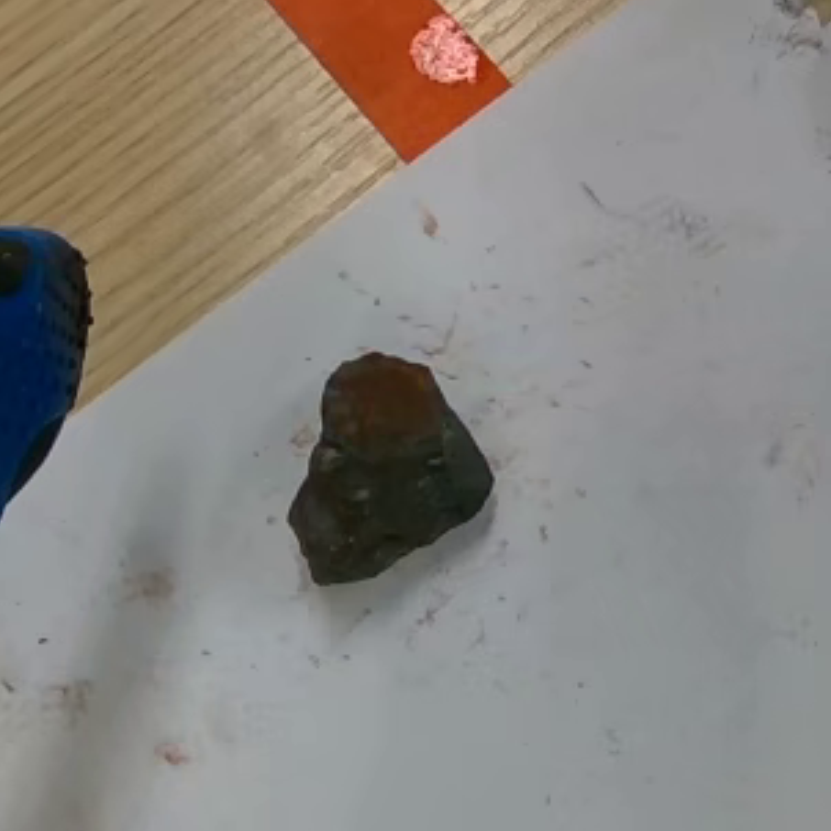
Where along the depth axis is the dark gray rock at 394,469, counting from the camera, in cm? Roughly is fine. The depth is 13 centimeters.
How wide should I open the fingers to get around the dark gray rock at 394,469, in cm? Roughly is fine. 2 centimeters wide.
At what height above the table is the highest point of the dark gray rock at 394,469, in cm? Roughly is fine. It reaches 2 centimeters.
